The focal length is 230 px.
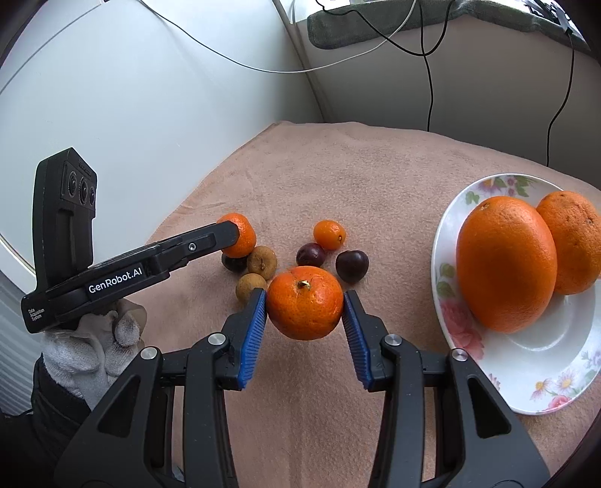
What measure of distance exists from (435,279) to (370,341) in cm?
6.3

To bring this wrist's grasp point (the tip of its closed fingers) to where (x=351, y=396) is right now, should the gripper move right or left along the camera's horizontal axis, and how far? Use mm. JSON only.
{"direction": "right", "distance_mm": 30}

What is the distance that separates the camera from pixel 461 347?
8.6 cm

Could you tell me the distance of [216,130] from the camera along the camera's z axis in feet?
1.11

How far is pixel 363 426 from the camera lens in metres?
0.10

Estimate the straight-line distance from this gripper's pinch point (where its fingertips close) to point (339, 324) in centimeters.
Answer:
3.9

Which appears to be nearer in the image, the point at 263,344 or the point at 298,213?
the point at 263,344

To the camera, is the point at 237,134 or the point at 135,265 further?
the point at 237,134

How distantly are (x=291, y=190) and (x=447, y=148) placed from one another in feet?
0.63

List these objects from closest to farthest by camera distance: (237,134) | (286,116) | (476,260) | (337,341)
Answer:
(476,260), (337,341), (237,134), (286,116)

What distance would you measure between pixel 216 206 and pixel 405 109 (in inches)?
14.63

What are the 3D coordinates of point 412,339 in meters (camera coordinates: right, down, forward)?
(0.071, 0.066, 0.125)

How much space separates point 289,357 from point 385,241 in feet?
0.38

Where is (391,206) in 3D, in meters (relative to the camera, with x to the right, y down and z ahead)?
(0.081, -0.028, 0.197)

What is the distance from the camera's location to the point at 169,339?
18.8 centimetres

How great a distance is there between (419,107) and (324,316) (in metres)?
0.41

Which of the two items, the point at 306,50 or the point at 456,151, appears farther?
the point at 306,50

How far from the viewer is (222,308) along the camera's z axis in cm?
19.2

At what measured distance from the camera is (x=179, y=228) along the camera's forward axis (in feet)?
1.00

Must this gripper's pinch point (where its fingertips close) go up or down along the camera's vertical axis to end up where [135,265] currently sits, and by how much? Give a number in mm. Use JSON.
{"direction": "up", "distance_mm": 22}

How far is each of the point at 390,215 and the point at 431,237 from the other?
1.67 inches

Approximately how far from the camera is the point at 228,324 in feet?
0.29

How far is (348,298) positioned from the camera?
0.11 m

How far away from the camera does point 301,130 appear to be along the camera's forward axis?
358 mm

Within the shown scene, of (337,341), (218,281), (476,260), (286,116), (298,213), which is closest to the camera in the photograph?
(476,260)

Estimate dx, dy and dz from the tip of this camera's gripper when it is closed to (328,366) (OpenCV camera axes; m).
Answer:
(0.016, 0.048, 0.004)

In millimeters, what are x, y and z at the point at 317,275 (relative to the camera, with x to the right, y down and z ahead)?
(8, 20, 114)
